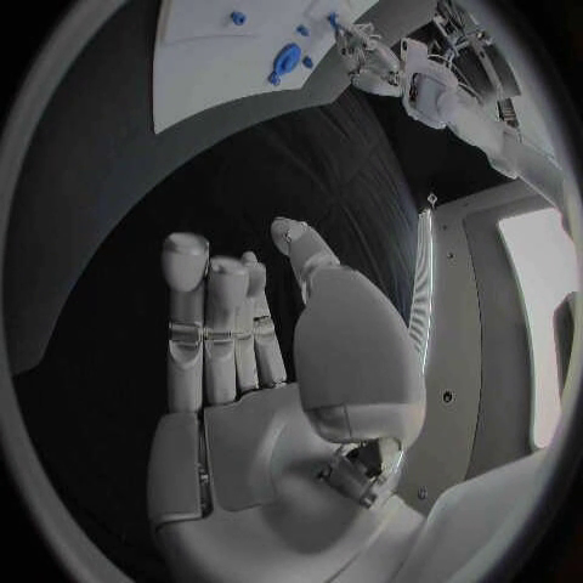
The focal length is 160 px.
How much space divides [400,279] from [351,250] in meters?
0.815

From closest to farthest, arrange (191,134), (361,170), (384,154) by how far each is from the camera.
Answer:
(191,134) < (361,170) < (384,154)

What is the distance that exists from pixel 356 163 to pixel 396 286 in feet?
3.191

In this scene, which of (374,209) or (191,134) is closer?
(191,134)

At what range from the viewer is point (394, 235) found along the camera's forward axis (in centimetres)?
144.7

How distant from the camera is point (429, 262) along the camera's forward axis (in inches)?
64.63

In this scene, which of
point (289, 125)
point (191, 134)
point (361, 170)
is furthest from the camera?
point (361, 170)

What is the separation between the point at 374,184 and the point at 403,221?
71.5 cm

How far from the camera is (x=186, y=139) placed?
8.04 inches

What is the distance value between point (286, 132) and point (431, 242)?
2.318 meters

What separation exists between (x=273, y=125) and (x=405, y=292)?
1.657 metres

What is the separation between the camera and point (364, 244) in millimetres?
1114

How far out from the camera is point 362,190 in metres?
1.199

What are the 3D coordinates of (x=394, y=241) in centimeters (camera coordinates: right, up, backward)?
(108.9, 41.0, -142.6)

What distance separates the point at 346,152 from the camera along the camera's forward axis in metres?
1.147

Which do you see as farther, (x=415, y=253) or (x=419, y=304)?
(x=415, y=253)

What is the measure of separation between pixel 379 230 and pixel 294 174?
0.911 metres

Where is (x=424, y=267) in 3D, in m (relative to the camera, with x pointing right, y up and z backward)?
(1.767, 0.244, -1.657)

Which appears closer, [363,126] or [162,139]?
[162,139]

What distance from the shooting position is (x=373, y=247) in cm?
117.8

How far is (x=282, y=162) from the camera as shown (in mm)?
767

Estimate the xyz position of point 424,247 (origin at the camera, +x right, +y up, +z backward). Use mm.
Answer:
(1963, 507, -1817)

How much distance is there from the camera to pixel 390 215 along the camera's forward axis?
1461 mm
